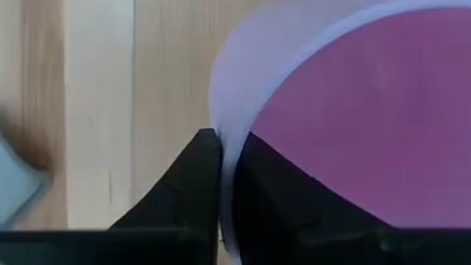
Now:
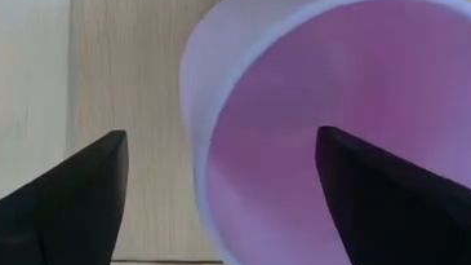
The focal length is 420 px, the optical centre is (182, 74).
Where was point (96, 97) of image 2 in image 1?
[155, 94]
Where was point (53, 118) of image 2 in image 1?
[120, 113]
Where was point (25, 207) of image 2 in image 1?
on the gripper
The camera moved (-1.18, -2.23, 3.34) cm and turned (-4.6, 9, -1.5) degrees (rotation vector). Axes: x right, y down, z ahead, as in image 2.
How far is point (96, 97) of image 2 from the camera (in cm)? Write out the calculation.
Match in image 1: (155, 94)
Lens distortion: small
With the camera's turn undone = (155, 94) rotated by (4.6, -9, 1.5) degrees = (87, 59)
Parallax in y = 59 - 97 = -38 px
Pixels from centre = 59 - 74 = -15 px
Depth = (focal length * move down - pixels from centre * move ahead) / parallax = (420 * (-2.23) - (-15) * 3.34) / (-38) = (-936.6 - (-50.1)) / (-38) = -886.5 / (-38) = 23.3 cm
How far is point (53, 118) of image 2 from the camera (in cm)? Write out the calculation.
Match in image 1: (120, 113)
Lens distortion: small
With the camera's turn undone = (120, 113) rotated by (4.6, -9, 1.5) degrees = (50, 77)
Parallax in y = 77 - 118 = -41 px
Pixels from centre = 77 - 74 = 3 px
Depth = (focal length * move down - pixels from centre * move ahead) / parallax = (420 * (-2.23) - 3 * 3.34) / (-41) = (-936.6 - 10.02) / (-41) = -946.62 / (-41) = 23.1 cm
